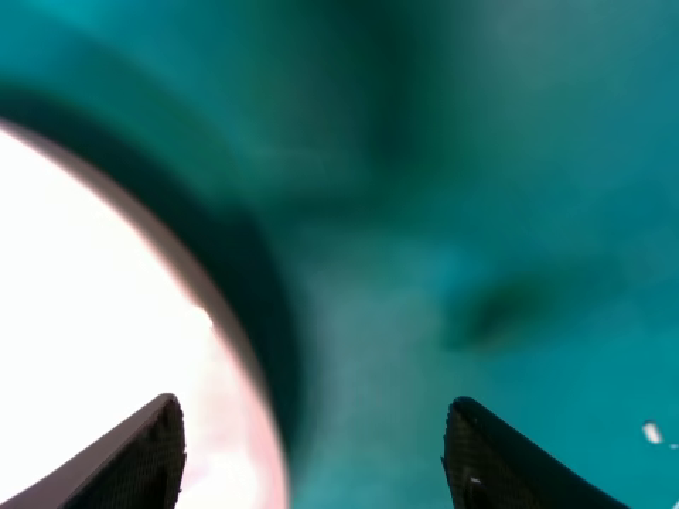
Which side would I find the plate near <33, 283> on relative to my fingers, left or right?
left
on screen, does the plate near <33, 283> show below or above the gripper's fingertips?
above
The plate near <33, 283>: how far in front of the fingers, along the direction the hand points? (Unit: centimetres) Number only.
2.8
